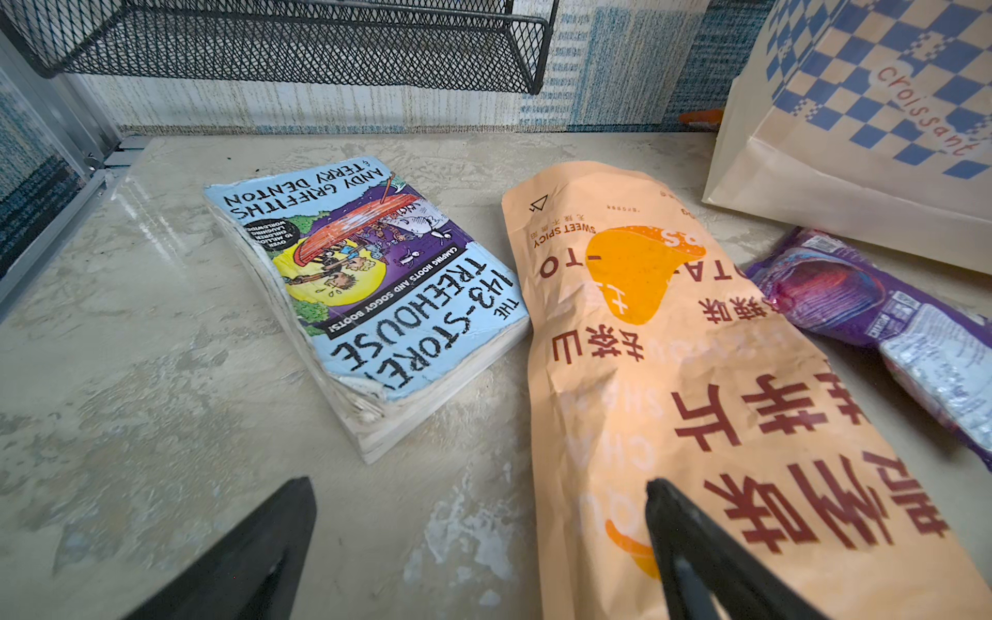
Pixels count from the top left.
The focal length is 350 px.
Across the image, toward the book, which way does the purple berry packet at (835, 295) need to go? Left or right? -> Left.
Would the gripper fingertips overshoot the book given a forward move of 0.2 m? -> Yes.
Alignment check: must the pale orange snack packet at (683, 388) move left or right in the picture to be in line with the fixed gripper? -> Left.
